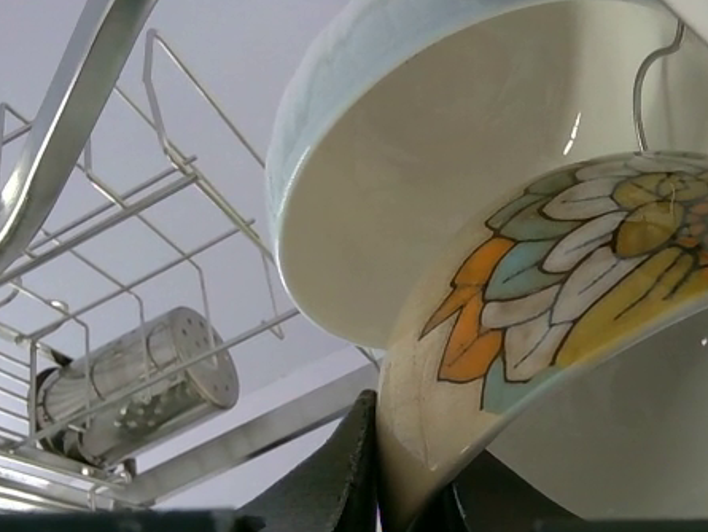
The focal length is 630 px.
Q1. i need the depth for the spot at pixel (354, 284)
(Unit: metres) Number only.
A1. 0.182

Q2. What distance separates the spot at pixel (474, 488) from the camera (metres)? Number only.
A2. 0.090

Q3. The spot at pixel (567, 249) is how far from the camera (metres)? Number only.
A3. 0.102

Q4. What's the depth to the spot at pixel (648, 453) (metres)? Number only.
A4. 0.166

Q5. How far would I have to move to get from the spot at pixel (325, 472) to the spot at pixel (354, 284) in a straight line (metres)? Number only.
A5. 0.088

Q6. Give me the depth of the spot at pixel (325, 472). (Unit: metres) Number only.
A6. 0.098

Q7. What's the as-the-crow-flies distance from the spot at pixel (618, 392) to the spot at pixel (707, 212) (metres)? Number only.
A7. 0.090

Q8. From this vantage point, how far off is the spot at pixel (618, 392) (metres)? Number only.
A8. 0.172

